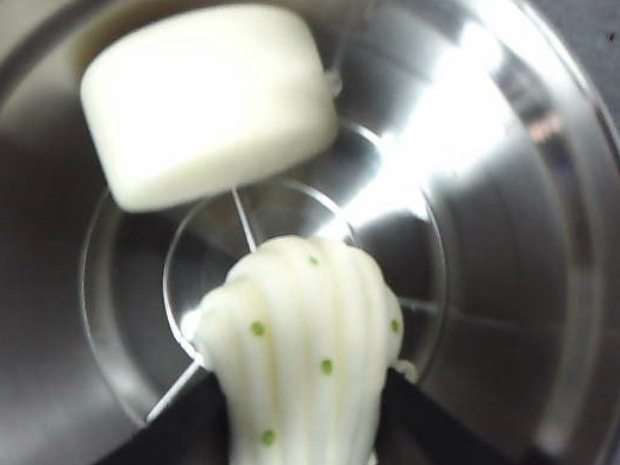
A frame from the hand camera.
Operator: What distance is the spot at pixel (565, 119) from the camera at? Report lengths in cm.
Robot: 10.9 cm
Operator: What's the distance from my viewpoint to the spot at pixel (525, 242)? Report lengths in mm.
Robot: 129 mm
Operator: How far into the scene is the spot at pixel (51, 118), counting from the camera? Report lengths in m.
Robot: 0.132 m
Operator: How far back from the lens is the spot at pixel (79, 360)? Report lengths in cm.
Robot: 15.0 cm
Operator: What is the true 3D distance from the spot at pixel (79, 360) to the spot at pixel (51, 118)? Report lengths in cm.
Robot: 6.7 cm
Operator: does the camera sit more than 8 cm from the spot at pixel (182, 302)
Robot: Yes
